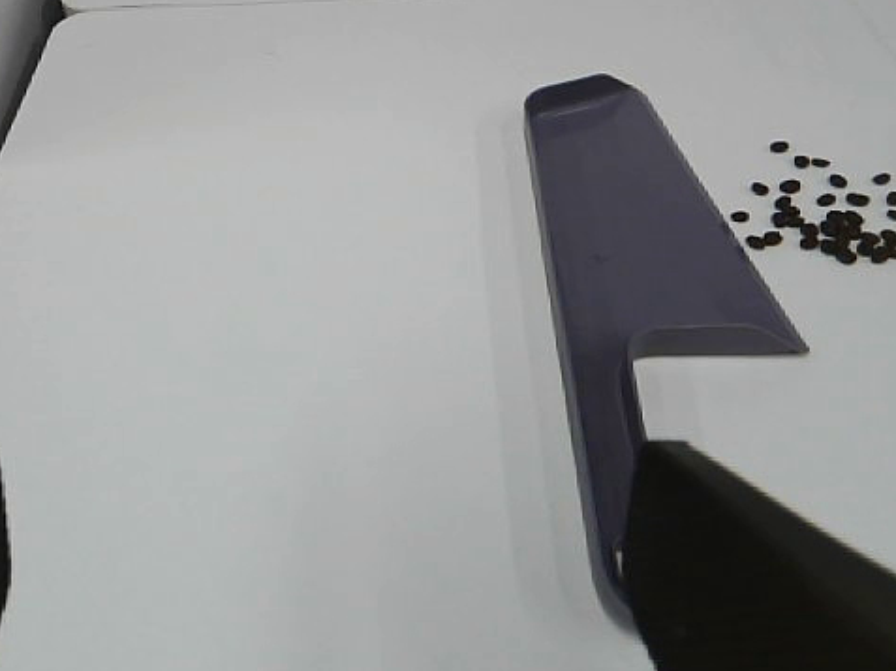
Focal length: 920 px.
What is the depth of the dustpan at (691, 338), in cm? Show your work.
Actual span ≈ 11.6 cm
Edge pixels: (561, 358), (791, 323)
Apparent span = √((791 − 561)² + (358 − 323)²) = 233 px
Distance = focal length × actual span / apparent span = 920 × 11.6 / 233 = 45.8 cm
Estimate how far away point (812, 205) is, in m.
0.511
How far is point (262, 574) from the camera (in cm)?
38.7
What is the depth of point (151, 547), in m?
0.399
